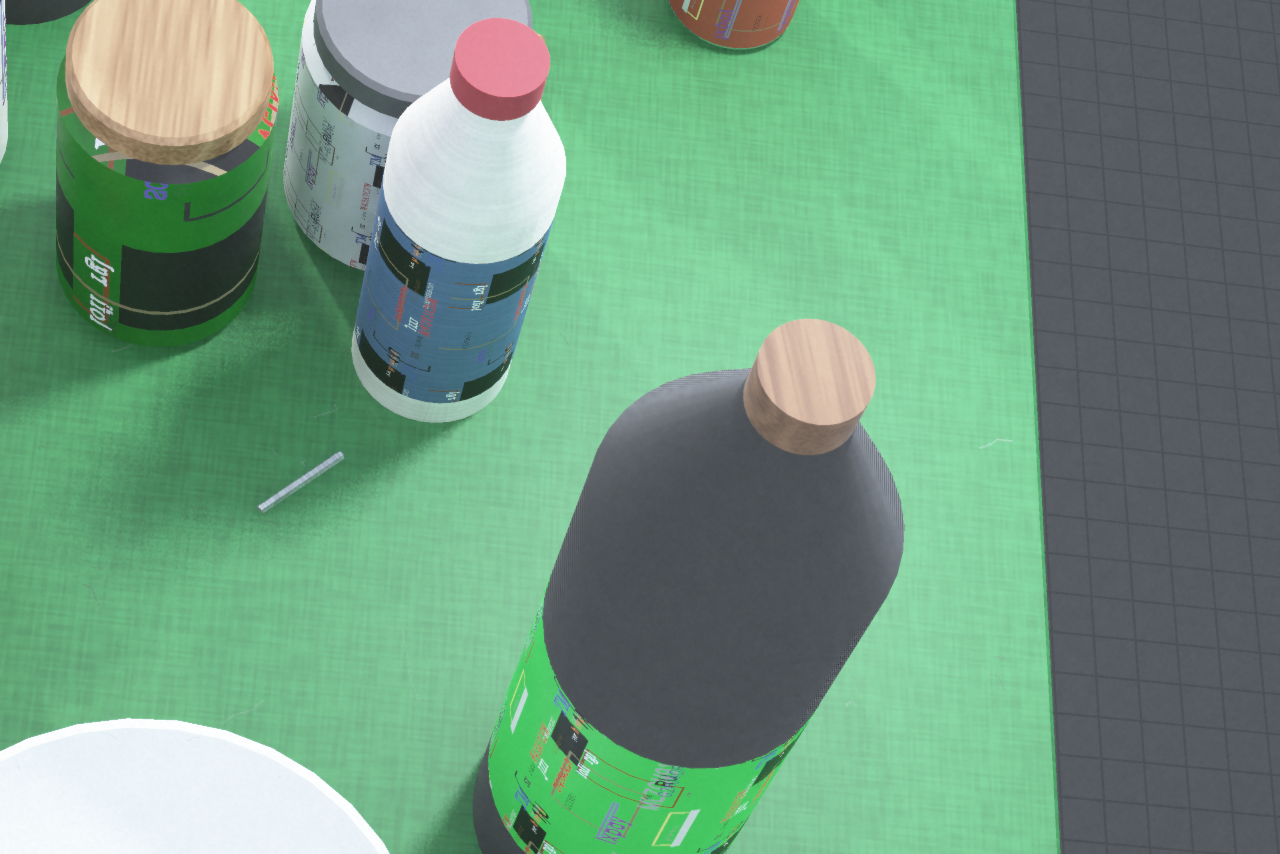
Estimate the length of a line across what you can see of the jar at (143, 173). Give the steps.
True size ≈ 7.1 cm
Edges: (56, 173), (269, 173)
Size in pixels = 269 - 56 = 213 px
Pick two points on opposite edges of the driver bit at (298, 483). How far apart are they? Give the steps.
True size ≈ 3.7 cm
Edges: (258, 510), (342, 454)
Size in pixels = sqrt((342 - 258)^2 + (510 - 454)^2) = 101 px
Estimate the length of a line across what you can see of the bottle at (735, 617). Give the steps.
True size ≈ 8.6 cm
Edges: (559, 551), (847, 659)
Size in pixels = sqrt((847 - 559)^2 + (659 - 551)^2) = 308 px
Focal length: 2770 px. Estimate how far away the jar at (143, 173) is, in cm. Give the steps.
Depth = focal length * true size / size in pixels = 2770 * 7.1 / 213 = 92.3 cm
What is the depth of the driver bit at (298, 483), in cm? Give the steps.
Depth = focal length * true size / size in pixels = 2770 * 3.7 / 101 = 101.5 cm
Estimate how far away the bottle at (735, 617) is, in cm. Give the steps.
Depth = focal length * true size / size in pixels = 2770 * 8.6 / 308 = 77.3 cm
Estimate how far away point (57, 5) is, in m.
1.054
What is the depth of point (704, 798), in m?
0.819
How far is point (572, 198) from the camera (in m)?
1.067
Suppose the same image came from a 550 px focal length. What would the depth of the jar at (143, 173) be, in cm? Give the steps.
Depth = focal length * true size / size in pixels = 550 * 7.1 / 213 = 18.3 cm
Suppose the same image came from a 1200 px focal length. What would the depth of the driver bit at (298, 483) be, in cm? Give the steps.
Depth = focal length * true size / size in pixels = 1200 * 3.7 / 101 = 44.0 cm
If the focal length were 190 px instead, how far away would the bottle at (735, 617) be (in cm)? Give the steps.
Depth = focal length * true size / size in pixels = 190 * 8.6 / 308 = 5.3 cm
